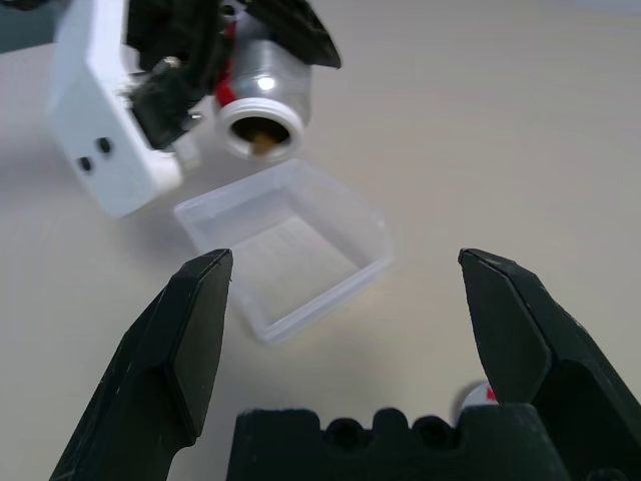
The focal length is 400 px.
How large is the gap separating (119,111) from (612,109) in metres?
0.518

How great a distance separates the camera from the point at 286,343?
23.5cm

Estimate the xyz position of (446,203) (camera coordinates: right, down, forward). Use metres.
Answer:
(0.109, -0.028, 0.326)

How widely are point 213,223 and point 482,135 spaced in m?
0.286

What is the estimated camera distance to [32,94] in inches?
20.39

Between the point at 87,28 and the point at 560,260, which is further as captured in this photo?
the point at 560,260

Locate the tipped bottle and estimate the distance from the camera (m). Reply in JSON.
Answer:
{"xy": [262, 95], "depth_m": 0.201}

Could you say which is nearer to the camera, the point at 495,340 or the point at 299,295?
the point at 495,340

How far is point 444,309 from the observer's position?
0.250 meters

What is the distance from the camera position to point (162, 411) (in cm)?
8.1

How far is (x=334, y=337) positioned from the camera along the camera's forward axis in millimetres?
237

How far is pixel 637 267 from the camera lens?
0.899 feet

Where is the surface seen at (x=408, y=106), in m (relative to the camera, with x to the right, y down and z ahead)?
(0.110, -0.153, 0.460)

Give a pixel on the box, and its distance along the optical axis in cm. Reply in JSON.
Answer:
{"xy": [285, 246], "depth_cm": 29.3}

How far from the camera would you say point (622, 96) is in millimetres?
471

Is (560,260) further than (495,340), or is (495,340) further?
(560,260)

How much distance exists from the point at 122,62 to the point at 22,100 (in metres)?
0.465

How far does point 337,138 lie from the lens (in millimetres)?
409

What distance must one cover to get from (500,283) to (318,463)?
65mm
